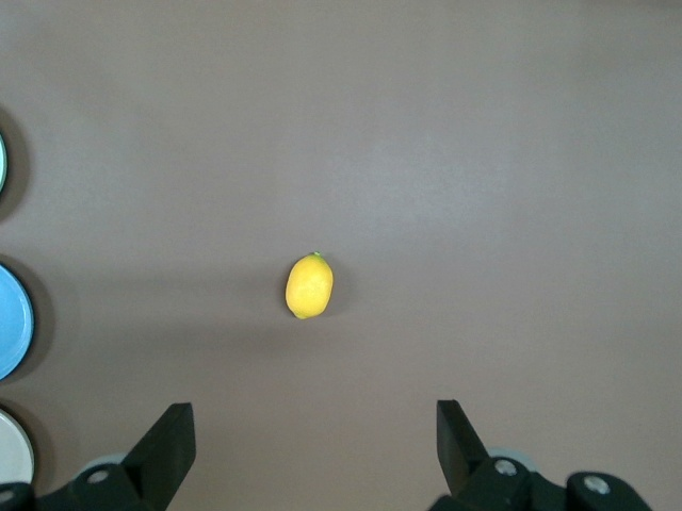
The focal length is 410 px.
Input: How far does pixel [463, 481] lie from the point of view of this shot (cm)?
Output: 11.5
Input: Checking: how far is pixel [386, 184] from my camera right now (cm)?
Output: 58.8
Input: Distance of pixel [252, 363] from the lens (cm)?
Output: 60.4
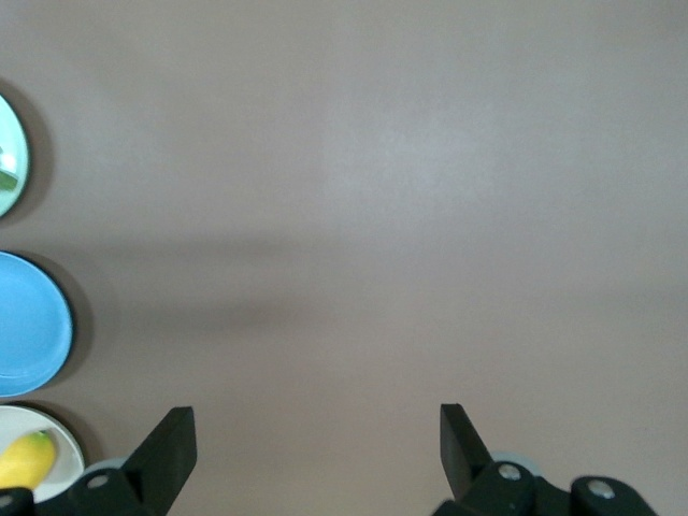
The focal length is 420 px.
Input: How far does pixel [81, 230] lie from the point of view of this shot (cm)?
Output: 54.7
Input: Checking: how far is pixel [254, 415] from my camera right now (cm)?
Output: 58.8
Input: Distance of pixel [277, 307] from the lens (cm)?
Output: 56.5
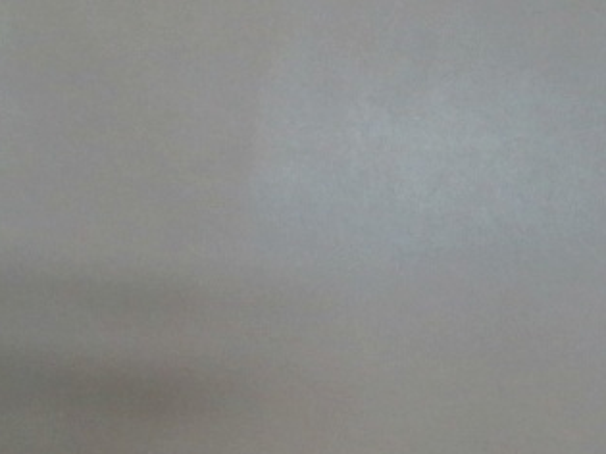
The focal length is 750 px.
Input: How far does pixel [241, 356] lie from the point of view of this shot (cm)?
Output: 61.2
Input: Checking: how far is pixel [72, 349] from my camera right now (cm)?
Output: 61.1
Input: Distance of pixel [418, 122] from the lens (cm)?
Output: 61.0
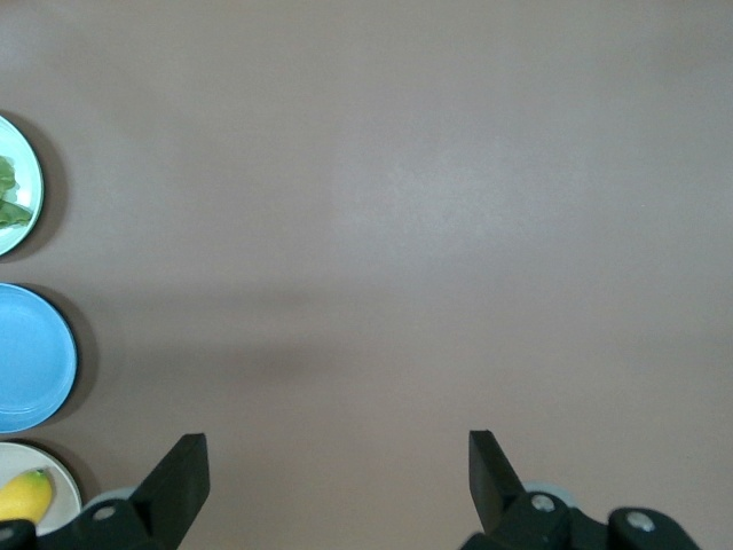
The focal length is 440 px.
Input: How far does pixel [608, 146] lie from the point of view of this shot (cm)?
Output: 57.4
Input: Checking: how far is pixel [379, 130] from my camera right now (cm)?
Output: 57.2
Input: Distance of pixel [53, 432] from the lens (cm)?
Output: 60.2
